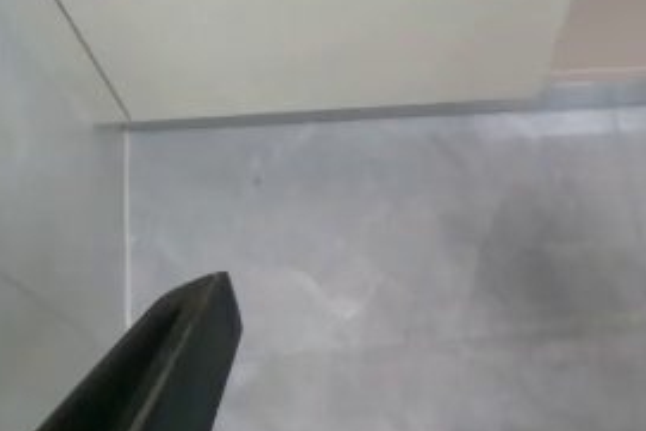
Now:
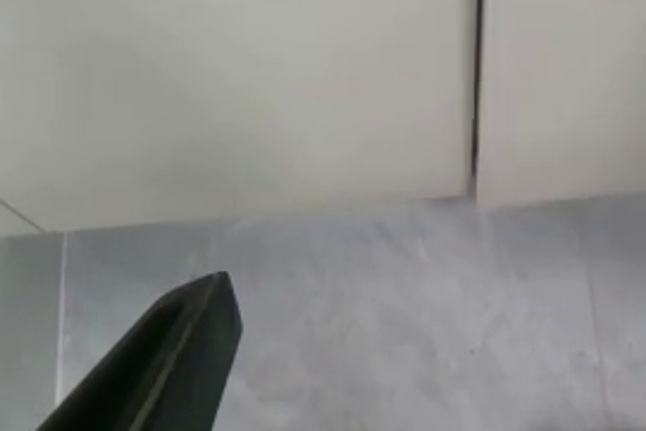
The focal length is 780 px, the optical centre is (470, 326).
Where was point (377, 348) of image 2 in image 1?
[438, 249]
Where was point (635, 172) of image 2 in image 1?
out of view
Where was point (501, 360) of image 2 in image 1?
[553, 260]
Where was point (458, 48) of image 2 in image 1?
out of view
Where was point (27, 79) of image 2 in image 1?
out of view
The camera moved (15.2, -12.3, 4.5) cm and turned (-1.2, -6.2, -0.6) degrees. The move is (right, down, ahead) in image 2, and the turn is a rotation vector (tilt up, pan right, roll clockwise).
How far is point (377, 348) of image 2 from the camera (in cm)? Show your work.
Same point in image 1: (438, 249)
Lens distortion: small
Corrected for the turn = (438, 249) rotated by (1.2, 6.2, 0.6) degrees = (523, 232)
Parallax in x = 523 - 377 = 146 px
Pixels from centre = 523 - 470 = 53 px
Depth = (focal length * move right - pixels from centre * move ahead) / parallax = (780 * 15.2 - 53 * 4.5) / 146 = (11856 - 238.5) / 146 = 11617.5 / 146 = 79.6 cm
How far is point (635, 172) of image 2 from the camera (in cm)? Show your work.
Same point in image 1: out of view, so can't triangulate
Depth by eye ≈ 70.5 cm
